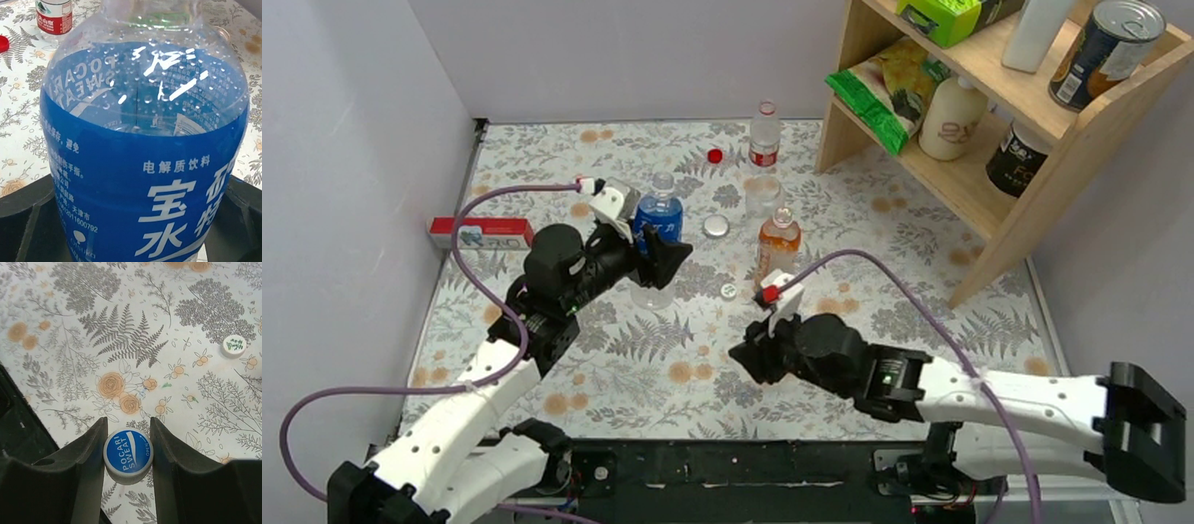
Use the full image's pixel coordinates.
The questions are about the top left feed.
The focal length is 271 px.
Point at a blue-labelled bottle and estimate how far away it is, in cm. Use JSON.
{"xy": [145, 116], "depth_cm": 6.0}
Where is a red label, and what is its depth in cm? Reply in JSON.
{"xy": [56, 24], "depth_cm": 46.6}
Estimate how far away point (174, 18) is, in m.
0.07
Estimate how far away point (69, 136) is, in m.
0.06
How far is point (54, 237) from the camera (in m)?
0.09
